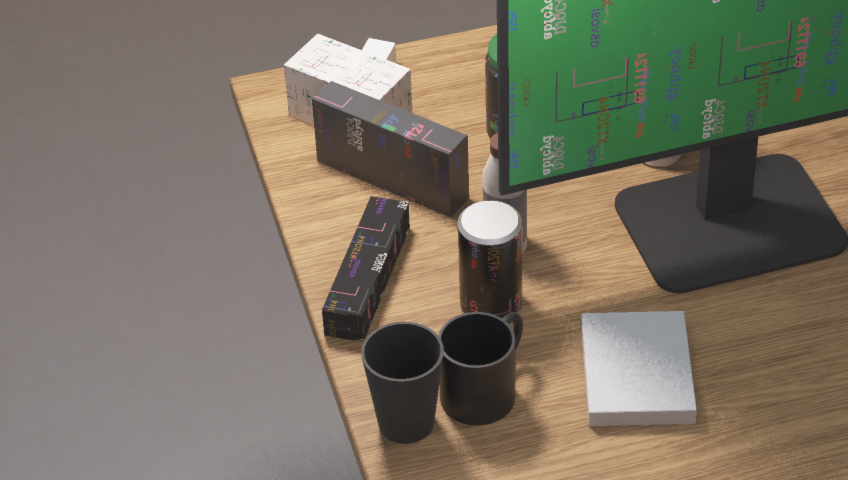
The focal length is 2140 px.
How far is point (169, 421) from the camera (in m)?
3.254
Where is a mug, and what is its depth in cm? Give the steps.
Position in the image: (479, 366)
Edges: (480, 312), (480, 424)
Apparent span = 424 - 312 = 112 px
True span ≈ 11.2 cm
Distance from the camera = focal length × true span / apparent span = 2140 × 11.2 / 112 = 214.0 cm
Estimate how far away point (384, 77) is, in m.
2.430
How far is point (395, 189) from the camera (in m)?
2.393
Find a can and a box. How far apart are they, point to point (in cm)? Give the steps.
Can: pixel (490, 258), depth ≈ 217.5 cm
Box: pixel (366, 269), depth ≈ 225.5 cm
Gap in the image plane ≈ 12.9 cm
Depth gap = 225.5 - 217.5 = 8.0 cm
Total distance = √(gap in the image plane² + depth gap²) = √(12.9² + 8.0²) = 15.2 cm
